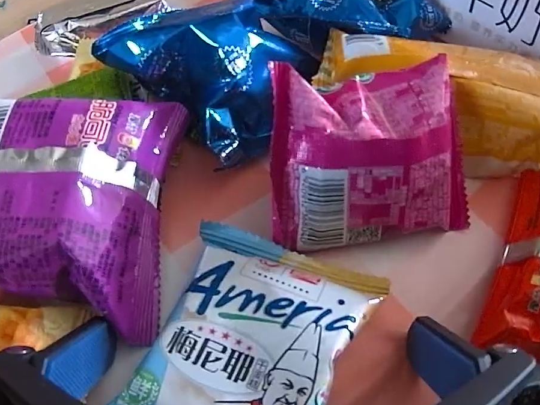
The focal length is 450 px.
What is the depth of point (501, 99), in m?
0.158
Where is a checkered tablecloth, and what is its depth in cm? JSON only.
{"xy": [246, 221], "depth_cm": 17.7}
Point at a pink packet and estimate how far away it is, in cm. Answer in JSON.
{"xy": [364, 156], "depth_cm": 14.3}
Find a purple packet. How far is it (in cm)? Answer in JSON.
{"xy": [51, 204], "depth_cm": 13.3}
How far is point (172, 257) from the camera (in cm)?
16.8
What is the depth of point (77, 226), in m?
0.132
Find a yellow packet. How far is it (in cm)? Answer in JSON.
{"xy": [502, 108], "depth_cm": 15.9}
